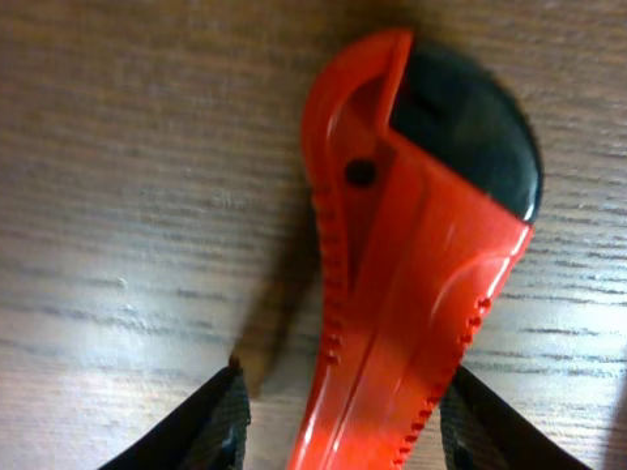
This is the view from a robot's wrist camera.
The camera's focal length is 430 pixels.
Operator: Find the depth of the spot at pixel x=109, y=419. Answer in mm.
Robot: 107
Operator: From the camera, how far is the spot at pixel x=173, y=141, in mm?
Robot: 75
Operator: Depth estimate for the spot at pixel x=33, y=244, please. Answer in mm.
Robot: 87
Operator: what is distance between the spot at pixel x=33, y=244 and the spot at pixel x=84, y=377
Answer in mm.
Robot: 34
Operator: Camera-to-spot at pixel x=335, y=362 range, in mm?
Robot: 76
